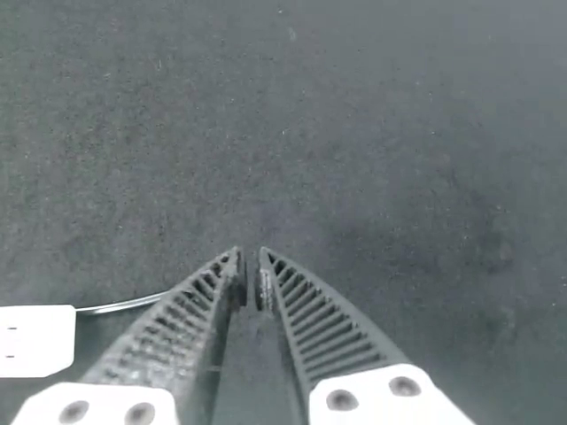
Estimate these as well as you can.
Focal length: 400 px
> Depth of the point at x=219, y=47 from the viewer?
~27.9 centimeters
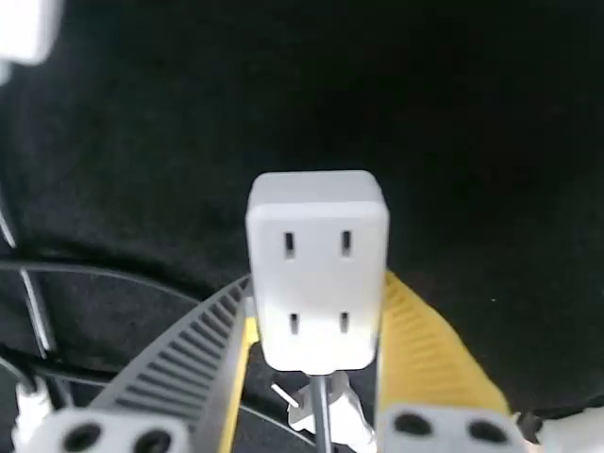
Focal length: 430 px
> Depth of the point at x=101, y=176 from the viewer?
~11.9 centimeters
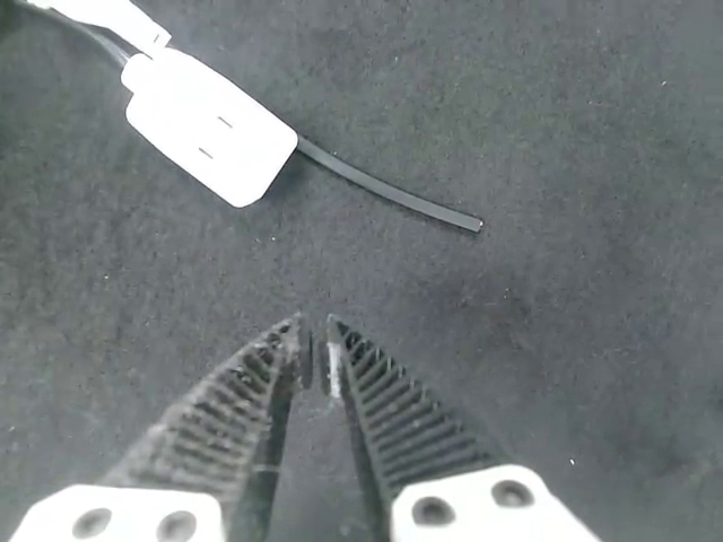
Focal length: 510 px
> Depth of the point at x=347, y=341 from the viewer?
~12.2 centimeters
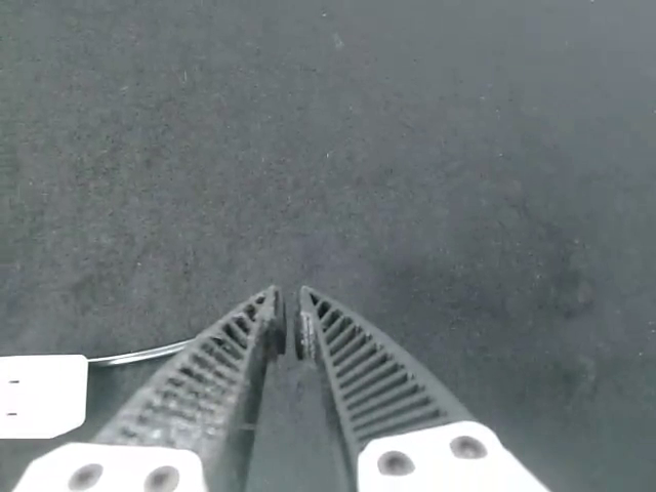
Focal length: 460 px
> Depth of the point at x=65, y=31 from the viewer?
~28.4 centimeters
